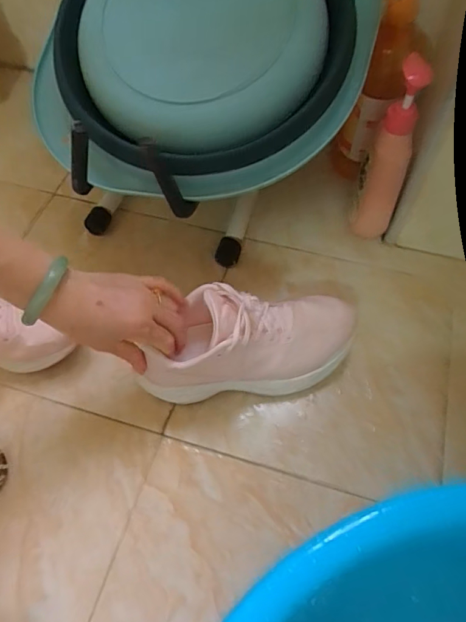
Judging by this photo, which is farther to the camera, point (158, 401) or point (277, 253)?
point (277, 253)

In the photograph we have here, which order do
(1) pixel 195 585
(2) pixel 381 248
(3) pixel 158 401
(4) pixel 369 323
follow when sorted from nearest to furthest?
(1) pixel 195 585 → (3) pixel 158 401 → (4) pixel 369 323 → (2) pixel 381 248

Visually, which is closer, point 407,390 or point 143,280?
point 143,280

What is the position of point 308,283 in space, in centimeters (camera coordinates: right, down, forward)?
(10.3, -3.7, 59.8)

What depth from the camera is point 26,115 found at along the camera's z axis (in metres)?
0.77

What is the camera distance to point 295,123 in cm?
45.9

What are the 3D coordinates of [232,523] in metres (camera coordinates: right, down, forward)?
(-0.001, 0.216, 0.448)

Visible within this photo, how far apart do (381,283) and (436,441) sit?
21.3cm

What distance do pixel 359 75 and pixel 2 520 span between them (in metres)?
0.61

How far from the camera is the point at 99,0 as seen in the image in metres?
0.50

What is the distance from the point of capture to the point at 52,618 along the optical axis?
402 millimetres

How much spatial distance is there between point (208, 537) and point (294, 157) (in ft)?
1.33

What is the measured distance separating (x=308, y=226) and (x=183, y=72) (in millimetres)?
281

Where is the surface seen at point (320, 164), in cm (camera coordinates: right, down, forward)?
(13.6, -22.7, 68.0)

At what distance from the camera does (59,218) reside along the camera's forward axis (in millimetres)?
672

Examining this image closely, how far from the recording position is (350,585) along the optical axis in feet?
0.94

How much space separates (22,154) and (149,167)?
38.1 cm

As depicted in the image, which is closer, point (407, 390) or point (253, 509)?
point (253, 509)

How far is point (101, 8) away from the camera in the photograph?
1.636 feet

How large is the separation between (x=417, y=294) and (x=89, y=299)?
42.4cm

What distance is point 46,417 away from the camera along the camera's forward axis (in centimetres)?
50.7

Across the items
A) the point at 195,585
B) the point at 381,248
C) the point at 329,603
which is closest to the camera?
the point at 329,603

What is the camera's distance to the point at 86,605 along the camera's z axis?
0.41 m
